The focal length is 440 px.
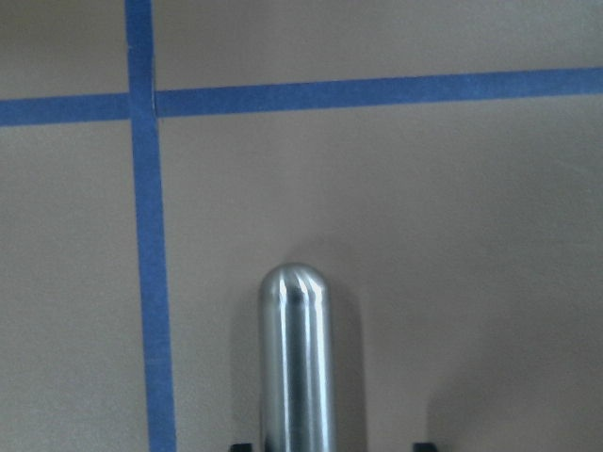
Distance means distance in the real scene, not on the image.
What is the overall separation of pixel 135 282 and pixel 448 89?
133mm

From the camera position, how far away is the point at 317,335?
0.15 m

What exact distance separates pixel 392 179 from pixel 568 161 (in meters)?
0.06

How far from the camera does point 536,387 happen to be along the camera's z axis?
15.8 centimetres

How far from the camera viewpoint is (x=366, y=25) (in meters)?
0.16

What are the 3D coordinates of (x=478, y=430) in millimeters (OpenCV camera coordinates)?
(64, 73, 158)

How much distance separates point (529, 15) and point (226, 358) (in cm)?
16.6

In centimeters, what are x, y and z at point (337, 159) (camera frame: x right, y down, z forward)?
(1.3, -2.5, 15.8)

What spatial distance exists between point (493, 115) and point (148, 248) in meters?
0.13

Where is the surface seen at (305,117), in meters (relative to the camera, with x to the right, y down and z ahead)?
(0.001, -0.040, 0.158)

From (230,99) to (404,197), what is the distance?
0.237ft

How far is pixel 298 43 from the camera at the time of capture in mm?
158

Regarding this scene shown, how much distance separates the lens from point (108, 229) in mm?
158

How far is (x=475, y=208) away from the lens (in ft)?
0.52

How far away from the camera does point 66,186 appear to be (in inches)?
6.24

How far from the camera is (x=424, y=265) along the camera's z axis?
158mm

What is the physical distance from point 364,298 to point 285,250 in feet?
0.11

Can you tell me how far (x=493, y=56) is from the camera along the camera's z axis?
158 millimetres
